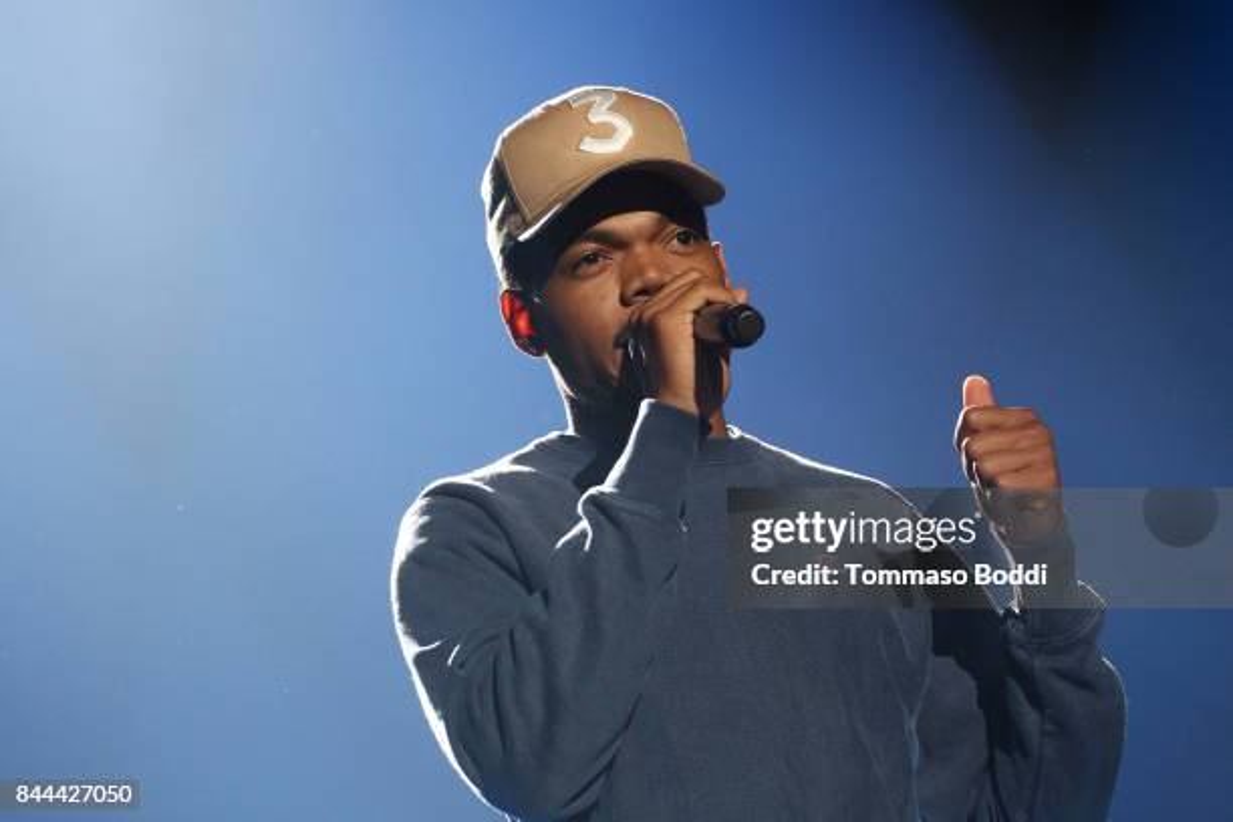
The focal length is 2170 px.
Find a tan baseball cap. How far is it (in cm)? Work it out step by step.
Location: (581, 160)
Edges: (482, 194), (679, 123)
Size in the image = sqrt((679 - 482)^2 + (194 - 123)^2) = 209 px
True size: about 18.4 cm
Depth = focal length * true size / size in the image = 2170 * 18.4 / 209 = 191.0 cm
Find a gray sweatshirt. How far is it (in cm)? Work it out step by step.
Location: (706, 683)
Edges: (397, 575), (1117, 756)
Size in the image = sqrt((1117 - 397)^2 + (756 - 575)^2) = 742 px
True size: about 59.6 cm
Depth = focal length * true size / size in the image = 2170 * 59.6 / 742 = 174.3 cm
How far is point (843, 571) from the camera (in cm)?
187.5
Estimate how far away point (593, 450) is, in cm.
189.6
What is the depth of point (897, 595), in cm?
188.3
